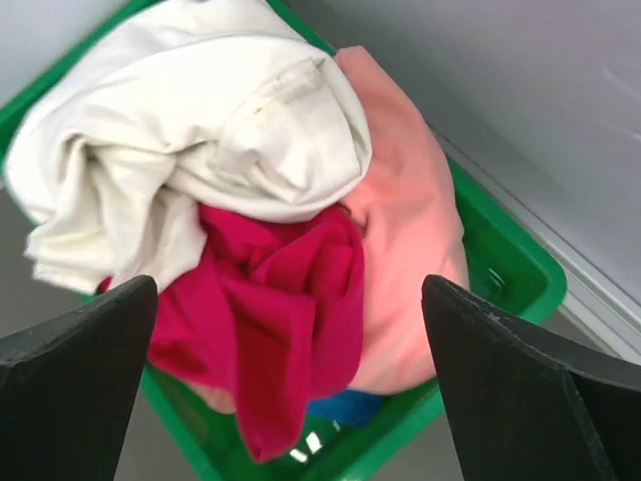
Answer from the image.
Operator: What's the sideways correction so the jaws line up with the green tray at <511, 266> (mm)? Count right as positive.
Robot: 138
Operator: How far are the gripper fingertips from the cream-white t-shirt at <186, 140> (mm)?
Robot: 124
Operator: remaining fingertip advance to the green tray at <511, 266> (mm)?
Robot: 79
